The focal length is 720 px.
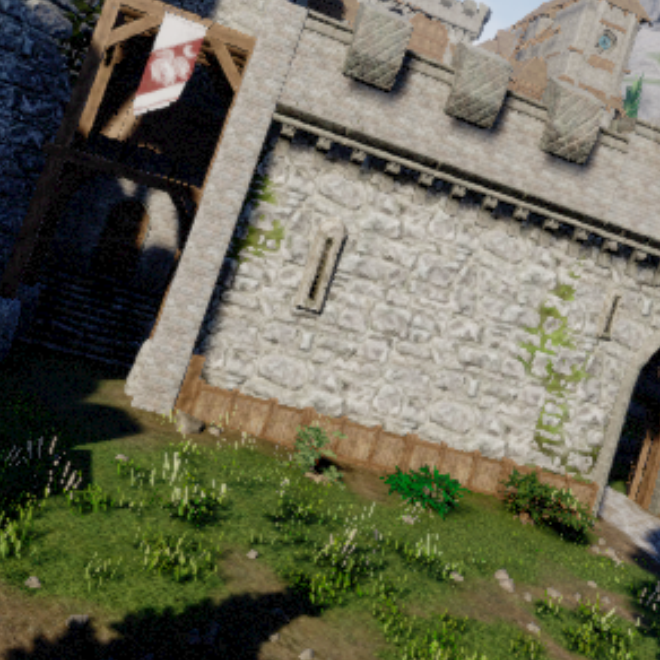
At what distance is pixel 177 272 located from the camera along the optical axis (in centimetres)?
1837

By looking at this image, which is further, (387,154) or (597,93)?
(597,93)

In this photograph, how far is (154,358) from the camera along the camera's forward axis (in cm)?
1869

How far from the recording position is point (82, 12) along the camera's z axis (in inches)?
783

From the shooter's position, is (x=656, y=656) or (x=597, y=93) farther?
(x=597, y=93)

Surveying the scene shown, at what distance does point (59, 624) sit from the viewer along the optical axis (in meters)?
10.3

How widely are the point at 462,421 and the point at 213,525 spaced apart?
918 cm

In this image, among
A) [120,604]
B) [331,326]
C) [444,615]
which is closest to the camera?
[120,604]

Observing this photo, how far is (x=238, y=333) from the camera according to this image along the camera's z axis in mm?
19457

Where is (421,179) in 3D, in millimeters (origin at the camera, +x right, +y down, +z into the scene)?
(2503, -4112, 19161)

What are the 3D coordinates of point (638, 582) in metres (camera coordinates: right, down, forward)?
(7.57, 5.92, 18.90)

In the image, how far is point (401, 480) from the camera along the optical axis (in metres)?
19.8

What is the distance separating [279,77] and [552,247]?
927 cm

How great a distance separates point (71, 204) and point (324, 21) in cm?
1068

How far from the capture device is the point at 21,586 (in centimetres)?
1074

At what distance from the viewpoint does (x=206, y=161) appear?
23136 millimetres

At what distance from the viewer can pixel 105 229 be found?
23.8 metres

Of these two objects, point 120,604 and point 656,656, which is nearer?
point 120,604

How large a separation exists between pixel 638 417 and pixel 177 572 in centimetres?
2641

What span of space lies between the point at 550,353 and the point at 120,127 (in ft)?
48.8

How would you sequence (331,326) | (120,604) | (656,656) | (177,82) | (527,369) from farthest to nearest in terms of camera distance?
1. (527,369)
2. (331,326)
3. (177,82)
4. (656,656)
5. (120,604)

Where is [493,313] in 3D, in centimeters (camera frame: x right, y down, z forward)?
(470, -58, 2073)

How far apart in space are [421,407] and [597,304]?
19.9 feet
